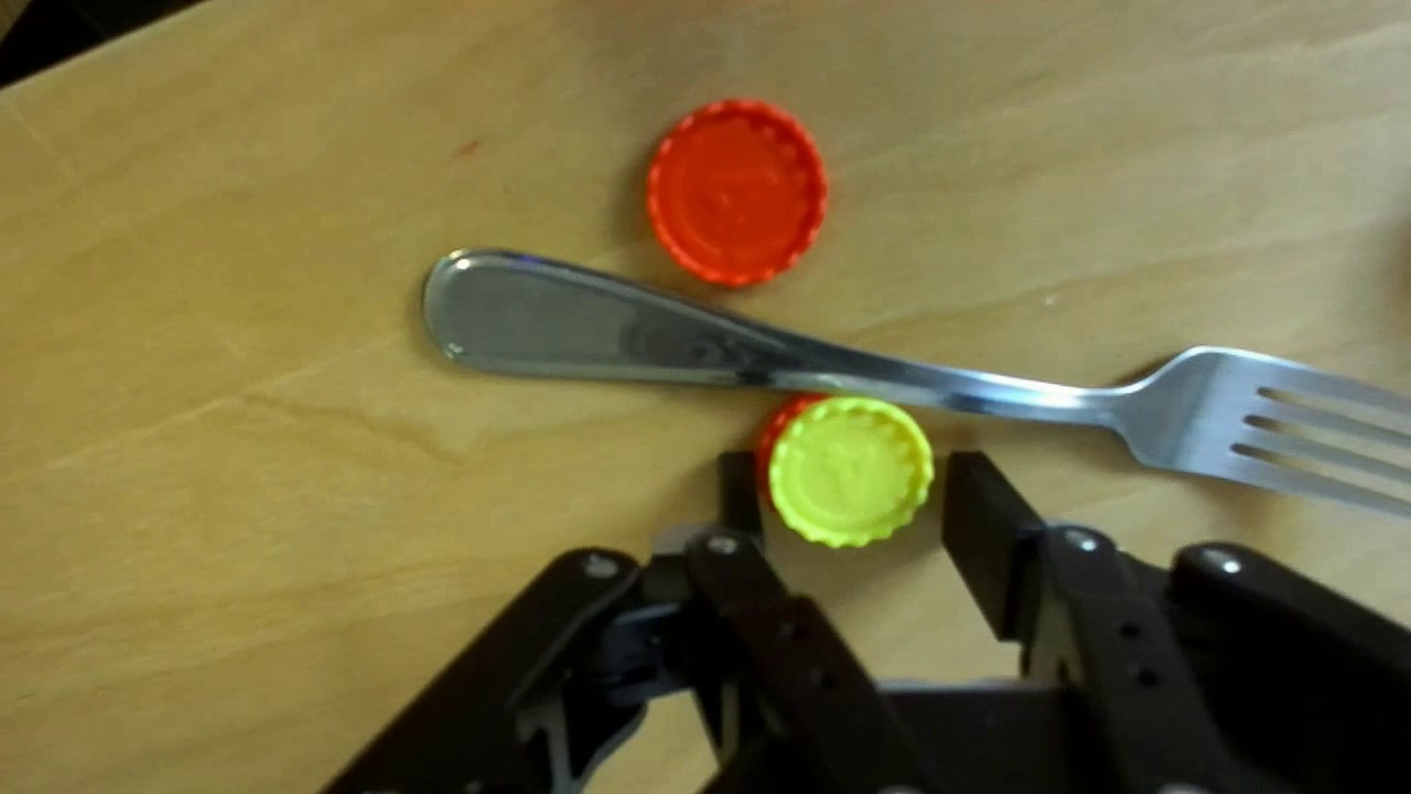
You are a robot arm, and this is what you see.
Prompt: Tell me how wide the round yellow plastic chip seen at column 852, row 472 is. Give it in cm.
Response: 3.5 cm

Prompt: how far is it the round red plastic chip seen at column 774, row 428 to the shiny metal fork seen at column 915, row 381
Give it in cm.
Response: 2.9 cm

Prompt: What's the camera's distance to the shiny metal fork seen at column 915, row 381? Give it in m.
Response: 0.154 m

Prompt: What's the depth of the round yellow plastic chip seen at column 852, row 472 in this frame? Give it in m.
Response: 0.162 m

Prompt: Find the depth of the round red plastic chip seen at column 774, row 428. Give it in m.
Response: 0.161 m

